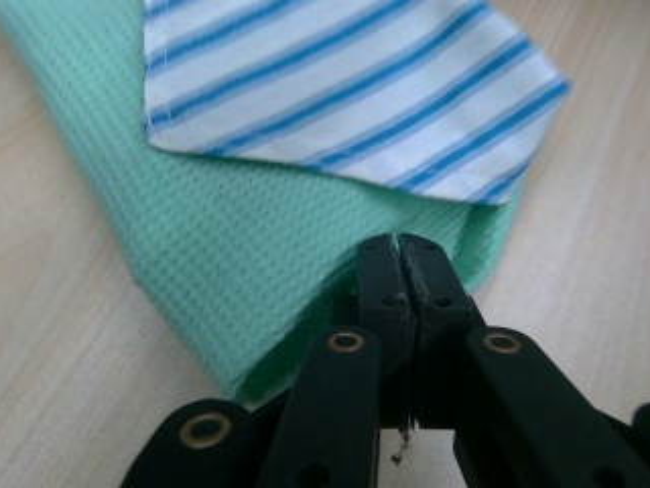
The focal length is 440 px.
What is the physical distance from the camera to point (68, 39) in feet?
0.415

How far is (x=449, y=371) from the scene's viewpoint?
0.075 metres

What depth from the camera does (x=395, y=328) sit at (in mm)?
75

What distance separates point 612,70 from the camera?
0.479 feet

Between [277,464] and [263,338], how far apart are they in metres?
0.041

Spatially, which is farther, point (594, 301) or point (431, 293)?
point (594, 301)

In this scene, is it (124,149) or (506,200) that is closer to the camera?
(124,149)

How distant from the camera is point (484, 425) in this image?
64 millimetres

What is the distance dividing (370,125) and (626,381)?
10.1cm

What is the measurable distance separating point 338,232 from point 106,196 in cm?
4.8

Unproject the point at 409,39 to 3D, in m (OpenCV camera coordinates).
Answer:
(0.025, -0.061, 0.129)

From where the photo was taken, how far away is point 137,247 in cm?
9.0

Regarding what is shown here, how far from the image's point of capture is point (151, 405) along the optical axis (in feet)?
0.368

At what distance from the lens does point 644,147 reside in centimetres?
13.7

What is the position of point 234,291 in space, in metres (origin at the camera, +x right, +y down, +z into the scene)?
(-0.018, 0.010, 0.090)

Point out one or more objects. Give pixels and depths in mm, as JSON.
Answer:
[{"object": "striped cloth", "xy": [334, 90], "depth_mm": 124}, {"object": "green cloth", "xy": [230, 253], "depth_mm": 92}]

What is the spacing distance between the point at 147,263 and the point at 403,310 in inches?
2.00

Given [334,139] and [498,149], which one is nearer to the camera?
[334,139]
